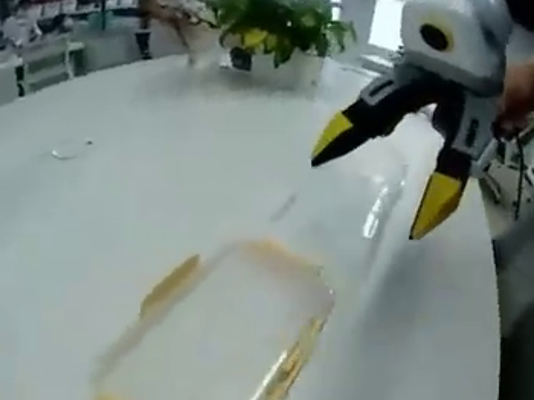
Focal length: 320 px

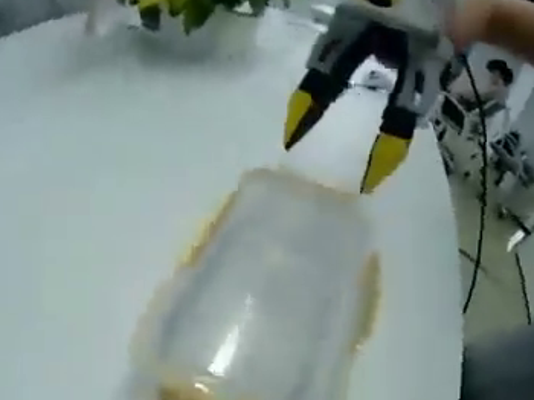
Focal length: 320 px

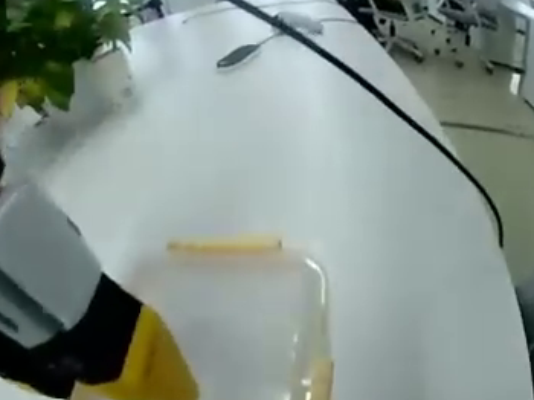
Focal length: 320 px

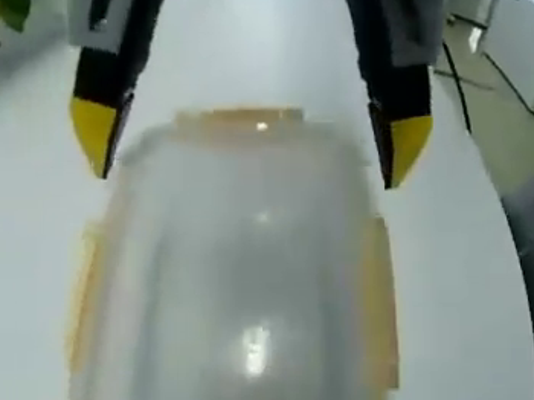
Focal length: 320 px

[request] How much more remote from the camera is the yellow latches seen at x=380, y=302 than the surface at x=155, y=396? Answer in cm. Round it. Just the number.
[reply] 3
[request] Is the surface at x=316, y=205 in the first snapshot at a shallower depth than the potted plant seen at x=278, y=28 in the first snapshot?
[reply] yes
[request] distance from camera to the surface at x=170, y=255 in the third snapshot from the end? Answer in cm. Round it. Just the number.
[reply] 25
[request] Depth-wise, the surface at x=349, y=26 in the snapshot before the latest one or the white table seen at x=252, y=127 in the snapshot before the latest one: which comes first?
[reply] white table seen at x=252, y=127 in the snapshot before the latest one
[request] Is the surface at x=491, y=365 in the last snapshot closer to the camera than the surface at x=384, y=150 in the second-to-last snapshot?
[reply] yes
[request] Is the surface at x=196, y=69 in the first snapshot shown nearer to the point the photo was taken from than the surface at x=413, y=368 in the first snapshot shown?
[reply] no
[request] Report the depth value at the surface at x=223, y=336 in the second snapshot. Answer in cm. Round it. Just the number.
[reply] 21
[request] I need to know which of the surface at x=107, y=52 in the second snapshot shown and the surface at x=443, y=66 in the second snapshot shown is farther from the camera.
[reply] surface at x=107, y=52 in the second snapshot shown
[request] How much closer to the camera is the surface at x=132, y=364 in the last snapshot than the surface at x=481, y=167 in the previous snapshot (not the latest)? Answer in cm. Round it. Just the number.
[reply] 138
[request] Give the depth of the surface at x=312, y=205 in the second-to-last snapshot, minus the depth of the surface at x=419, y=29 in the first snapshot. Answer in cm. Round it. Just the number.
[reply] 9
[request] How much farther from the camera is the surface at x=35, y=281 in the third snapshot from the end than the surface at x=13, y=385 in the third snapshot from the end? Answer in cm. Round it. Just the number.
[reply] 6
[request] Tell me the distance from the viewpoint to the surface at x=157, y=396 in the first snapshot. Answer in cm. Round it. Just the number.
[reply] 16
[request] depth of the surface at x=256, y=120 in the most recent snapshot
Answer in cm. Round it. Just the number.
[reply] 26
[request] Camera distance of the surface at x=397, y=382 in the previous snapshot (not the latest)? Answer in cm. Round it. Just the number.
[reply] 16
